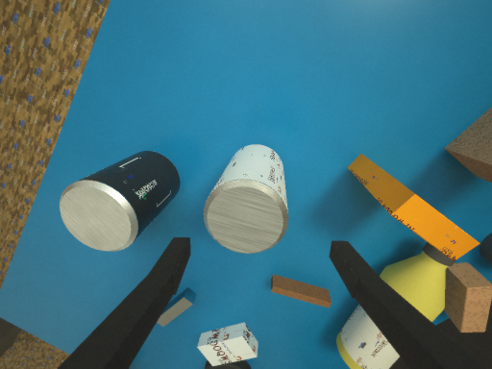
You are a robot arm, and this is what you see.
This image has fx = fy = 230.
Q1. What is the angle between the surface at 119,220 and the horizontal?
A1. 0°

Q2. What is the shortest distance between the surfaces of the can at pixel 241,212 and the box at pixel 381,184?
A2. 7.4 cm

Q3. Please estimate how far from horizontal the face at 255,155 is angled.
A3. 90°

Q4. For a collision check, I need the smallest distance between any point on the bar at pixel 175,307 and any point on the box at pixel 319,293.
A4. 12.8 cm

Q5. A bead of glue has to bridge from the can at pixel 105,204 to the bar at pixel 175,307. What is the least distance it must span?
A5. 15.5 cm

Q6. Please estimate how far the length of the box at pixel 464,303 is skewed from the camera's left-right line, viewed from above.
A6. 77°

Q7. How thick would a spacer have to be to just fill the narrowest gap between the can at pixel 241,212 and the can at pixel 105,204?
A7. 6.6 cm

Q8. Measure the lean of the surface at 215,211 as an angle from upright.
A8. 90°

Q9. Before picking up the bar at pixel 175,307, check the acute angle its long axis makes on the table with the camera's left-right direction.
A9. 47°

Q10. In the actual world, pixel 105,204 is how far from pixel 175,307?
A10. 25.0 cm

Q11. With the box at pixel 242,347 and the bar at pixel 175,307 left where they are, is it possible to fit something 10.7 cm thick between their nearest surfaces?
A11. no

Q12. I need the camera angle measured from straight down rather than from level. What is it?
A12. 23°

